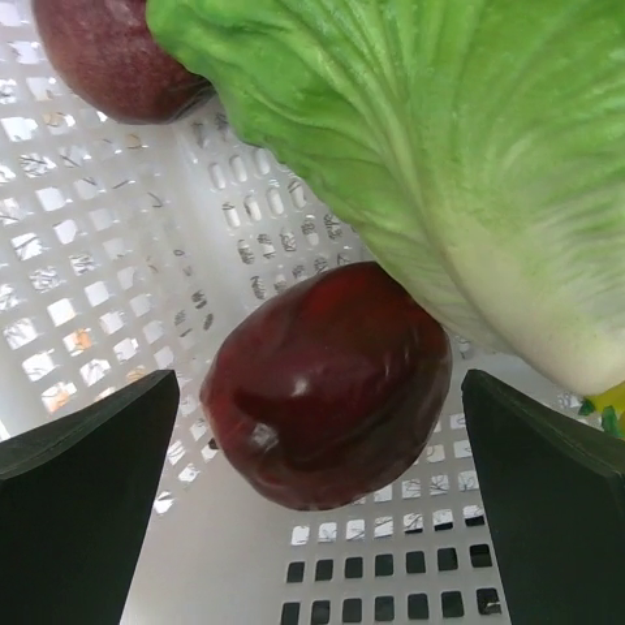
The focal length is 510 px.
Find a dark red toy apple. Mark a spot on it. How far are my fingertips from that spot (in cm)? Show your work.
Where the fingertips would meet: at (318, 384), depth ≈ 14.9 cm
Dark red toy apple: at (326, 378), depth ≈ 14.8 cm
Forward = object depth − fingertip depth = 14.8 − 14.9 = -0.1 cm
Right of the fingertips ≈ 0.2 cm
Down from the fingertips ≈ -0.2 cm
Total distance = √(forward² + right² + down²) = √((-0.1)² + 0.2² + (-0.2)²) = 0.3 cm
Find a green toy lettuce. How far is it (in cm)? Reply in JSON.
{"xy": [492, 156], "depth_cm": 9.6}
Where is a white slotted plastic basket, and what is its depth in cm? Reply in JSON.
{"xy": [38, 171], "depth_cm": 14.9}
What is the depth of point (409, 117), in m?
0.098
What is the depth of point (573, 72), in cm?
8.3
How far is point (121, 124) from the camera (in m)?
0.178
